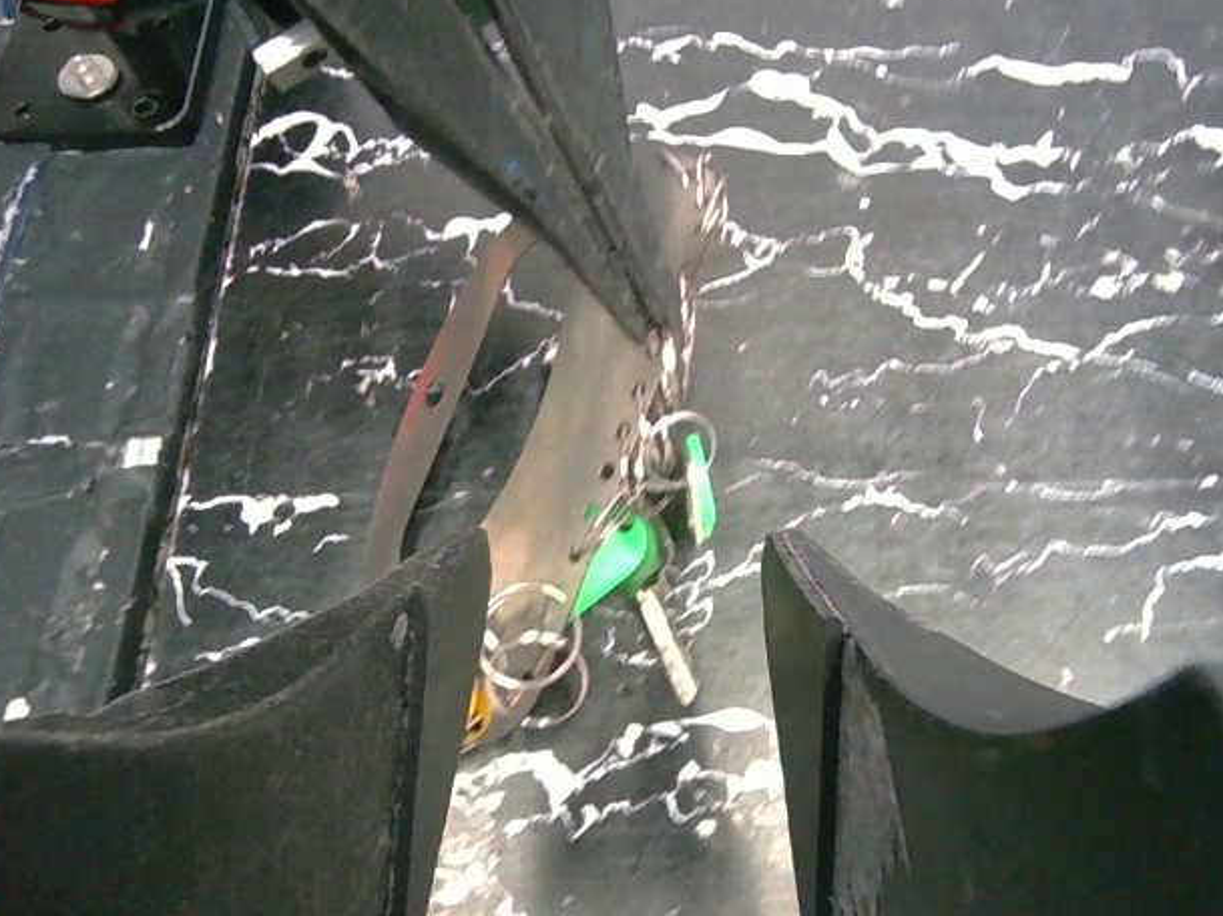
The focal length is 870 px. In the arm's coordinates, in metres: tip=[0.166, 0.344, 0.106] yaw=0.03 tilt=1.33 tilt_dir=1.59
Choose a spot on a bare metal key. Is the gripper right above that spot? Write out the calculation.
Bare metal key: pixel (673, 655)
Where the gripper would land: (627, 660)
Offset right in the picture ≈ 0.012 m
Offset up in the picture ≈ 0.001 m
Picture right, in the arm's axes = (cos(yaw), sin(yaw)) = (cos(0.03), sin(0.03)) = (1.000, 0.030)
Picture up, in the arm's axes = (-sin(yaw), cos(yaw)) = (-0.030, 1.000)
Move = offset right · picture right + offset up · picture up = 0.012 · (1.000, 0.030) + 0.001 · (-0.030, 1.000) = (0.012, 0.001) m
Goal = tip + move = (0.166, 0.344) + (0.012, 0.001) = (0.178, 0.345) m
Distance to move = √(0.012² + 0.001²) = 0.012 m
Lined up (within 0.02 m)? 0.012 < 0.02, so yes
